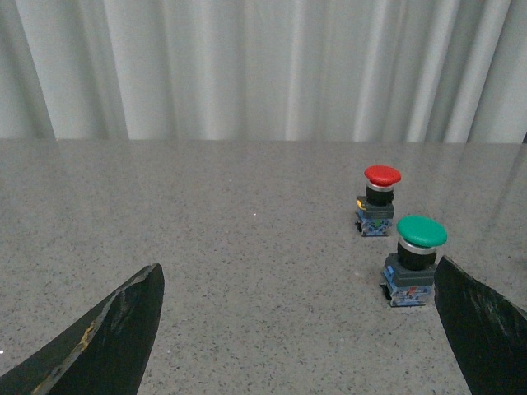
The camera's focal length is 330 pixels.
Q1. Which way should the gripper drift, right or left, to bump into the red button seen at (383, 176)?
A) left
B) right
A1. B)

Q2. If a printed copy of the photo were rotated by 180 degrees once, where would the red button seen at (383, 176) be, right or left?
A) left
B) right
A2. A)

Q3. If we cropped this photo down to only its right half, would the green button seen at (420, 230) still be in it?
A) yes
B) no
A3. A)

